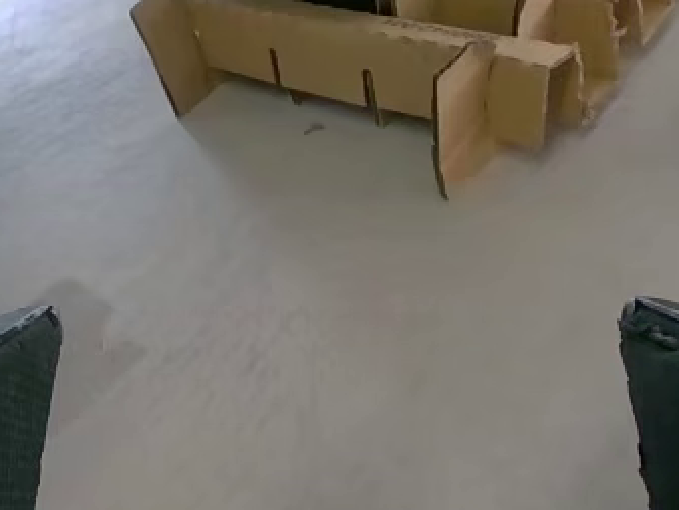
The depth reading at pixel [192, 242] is 0.284 m.
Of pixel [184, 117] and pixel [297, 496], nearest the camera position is pixel [297, 496].
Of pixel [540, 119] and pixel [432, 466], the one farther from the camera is pixel [540, 119].
